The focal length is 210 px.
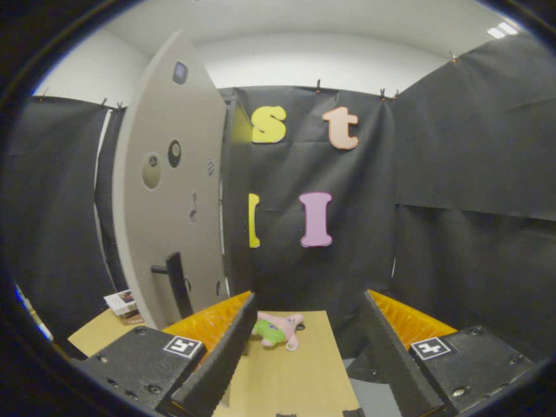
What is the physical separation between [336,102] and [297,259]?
3.195ft

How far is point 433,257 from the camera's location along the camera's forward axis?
2.128ft

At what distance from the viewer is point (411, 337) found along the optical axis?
72 millimetres

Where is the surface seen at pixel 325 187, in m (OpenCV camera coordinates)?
(0.228, -0.115, 0.992)

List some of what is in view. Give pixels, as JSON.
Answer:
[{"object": "small box", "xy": [122, 302]}, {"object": "tan table", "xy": [288, 386]}, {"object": "black handle", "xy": [176, 283]}, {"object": "patrick star plush", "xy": [277, 329]}, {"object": "tall grey cabinet door", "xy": [164, 223]}]

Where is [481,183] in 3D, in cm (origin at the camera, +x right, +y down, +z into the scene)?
(59.7, -9.1, 39.9)

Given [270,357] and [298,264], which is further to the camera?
[298,264]

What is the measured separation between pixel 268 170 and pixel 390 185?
62.1cm

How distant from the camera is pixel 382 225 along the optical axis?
3.126 feet

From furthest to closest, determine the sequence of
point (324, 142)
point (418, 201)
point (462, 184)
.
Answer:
1. point (324, 142)
2. point (418, 201)
3. point (462, 184)

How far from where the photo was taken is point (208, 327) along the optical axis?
97 millimetres

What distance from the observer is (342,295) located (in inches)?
39.76

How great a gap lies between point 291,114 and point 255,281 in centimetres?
104.1

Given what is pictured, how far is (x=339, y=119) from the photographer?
3.154 feet

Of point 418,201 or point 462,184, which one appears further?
point 418,201

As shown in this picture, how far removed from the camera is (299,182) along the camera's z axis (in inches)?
40.03

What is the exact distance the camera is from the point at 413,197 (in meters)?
0.780

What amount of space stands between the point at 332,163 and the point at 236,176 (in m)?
0.548
